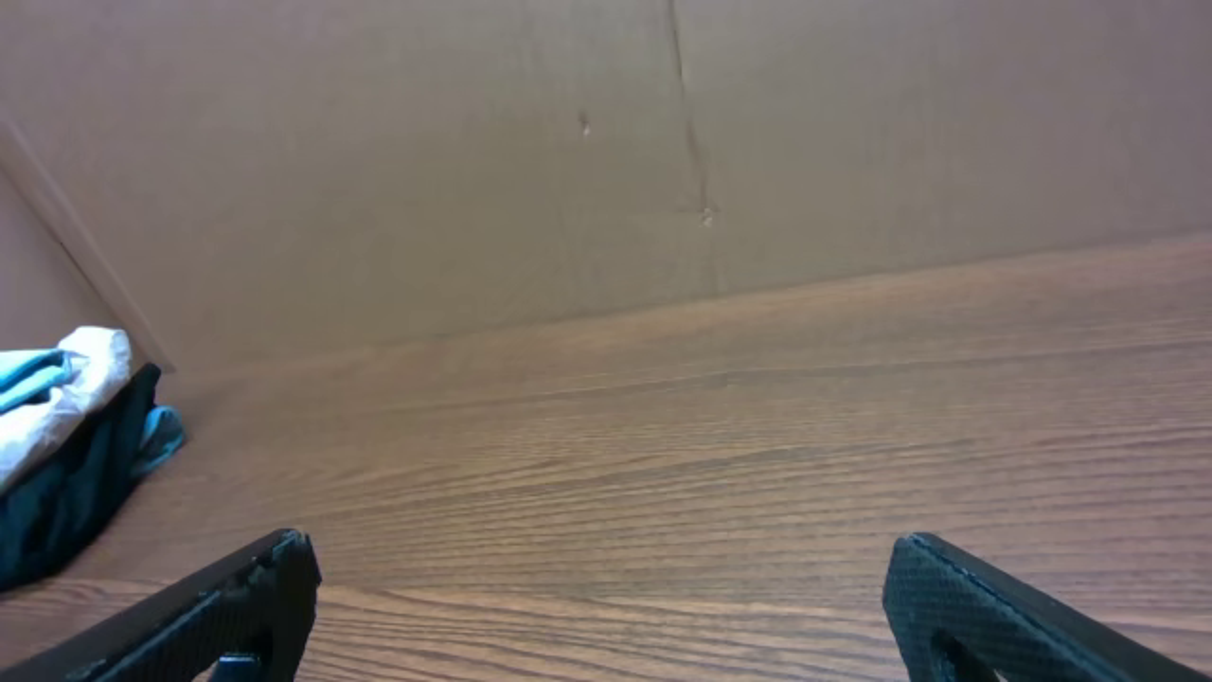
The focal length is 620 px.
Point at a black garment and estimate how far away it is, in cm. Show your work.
Position in the image: (61, 502)
Opposite edges: (55, 453), (112, 514)
Apparent size = sqrt((112 - 55)^2 + (514 - 453)^2) = 83 px
Actual size: about 7.1 cm
Distance = focal length * actual size / apparent size = 620 * 7.1 / 83 = 53.0 cm
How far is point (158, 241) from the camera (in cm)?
79.9
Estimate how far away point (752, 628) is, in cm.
28.7
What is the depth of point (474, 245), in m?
0.68
